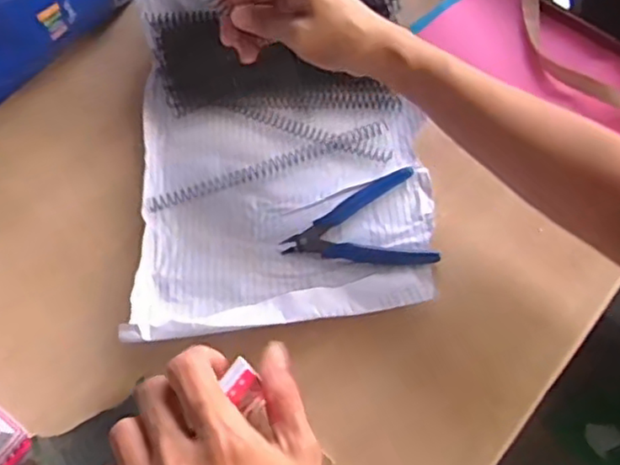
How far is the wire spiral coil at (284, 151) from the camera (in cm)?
53.1
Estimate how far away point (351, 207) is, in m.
0.507
